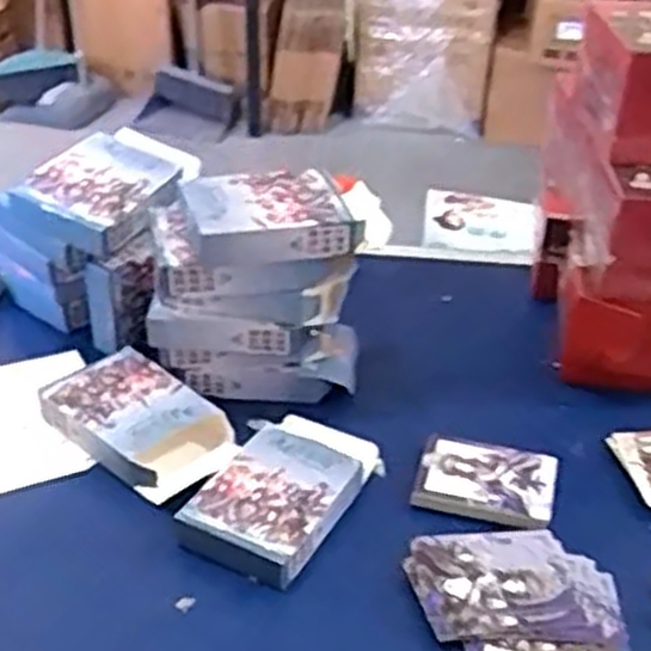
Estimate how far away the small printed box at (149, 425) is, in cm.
64.2
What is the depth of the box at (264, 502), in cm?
60.7
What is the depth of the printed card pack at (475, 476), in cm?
63.8
